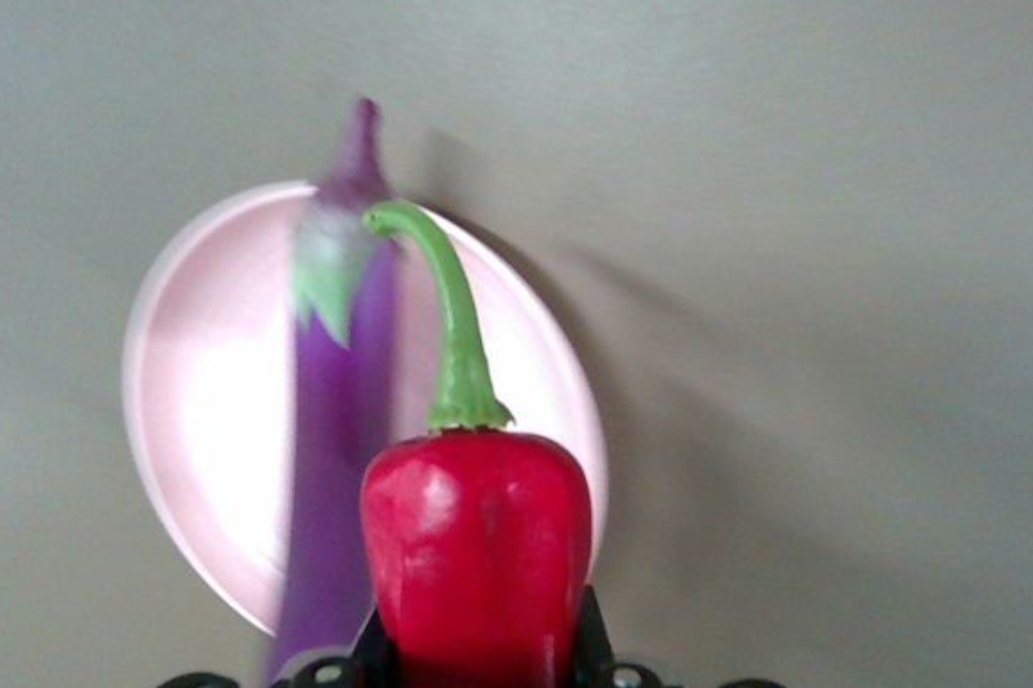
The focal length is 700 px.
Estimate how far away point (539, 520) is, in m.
0.120
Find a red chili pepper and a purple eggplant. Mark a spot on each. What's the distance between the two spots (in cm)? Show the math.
Red chili pepper: at (480, 568), depth ~ 11.9 cm
Purple eggplant: at (340, 469), depth ~ 17.8 cm
Offset in the image plane ~ 4.1 cm
Depth offset = 17.8 - 11.9 = 5.9 cm
Straight-line distance = sqrt(offset in the image plane**2 + depth offset**2) = sqrt(4.1**2 + 5.9**2) = 7.2 cm
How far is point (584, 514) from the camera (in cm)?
12.6
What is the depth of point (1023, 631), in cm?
23.4
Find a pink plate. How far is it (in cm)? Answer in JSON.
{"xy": [185, 414], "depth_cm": 28.2}
